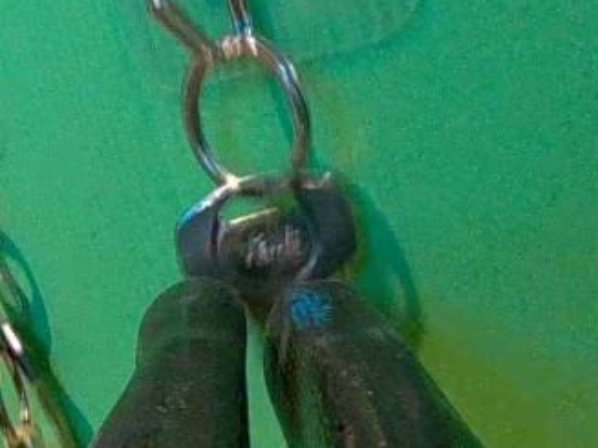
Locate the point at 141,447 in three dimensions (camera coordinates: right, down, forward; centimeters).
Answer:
(-1.4, 2.0, 6.3)

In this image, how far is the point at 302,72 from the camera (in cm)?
10.4

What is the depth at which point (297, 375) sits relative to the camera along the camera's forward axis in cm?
8.4

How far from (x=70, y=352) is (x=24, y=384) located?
0.064ft

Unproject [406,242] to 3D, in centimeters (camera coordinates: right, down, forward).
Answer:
(1.5, 0.3, 10.7)

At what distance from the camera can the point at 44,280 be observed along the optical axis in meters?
0.162

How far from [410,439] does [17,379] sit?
5.41 inches

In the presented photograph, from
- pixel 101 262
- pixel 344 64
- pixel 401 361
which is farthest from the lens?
pixel 101 262

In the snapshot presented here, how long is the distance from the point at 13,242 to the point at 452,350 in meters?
0.103

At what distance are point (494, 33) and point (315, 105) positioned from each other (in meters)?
0.026

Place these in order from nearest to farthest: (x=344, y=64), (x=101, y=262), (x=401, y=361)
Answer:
(x=401, y=361) → (x=344, y=64) → (x=101, y=262)

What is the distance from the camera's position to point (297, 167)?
11.3cm

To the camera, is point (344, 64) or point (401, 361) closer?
point (401, 361)

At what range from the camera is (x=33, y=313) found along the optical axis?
0.563 feet

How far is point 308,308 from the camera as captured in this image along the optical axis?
0.092 metres

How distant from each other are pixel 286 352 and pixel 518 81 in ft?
0.137

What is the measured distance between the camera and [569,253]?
0.312 feet

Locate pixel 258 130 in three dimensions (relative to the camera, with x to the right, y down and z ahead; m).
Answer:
(-0.006, -0.014, 0.111)

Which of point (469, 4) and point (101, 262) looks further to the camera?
point (101, 262)

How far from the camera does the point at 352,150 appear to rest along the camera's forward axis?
0.106 metres

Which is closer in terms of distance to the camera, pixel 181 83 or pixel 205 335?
pixel 205 335

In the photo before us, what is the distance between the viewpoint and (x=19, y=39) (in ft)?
0.437
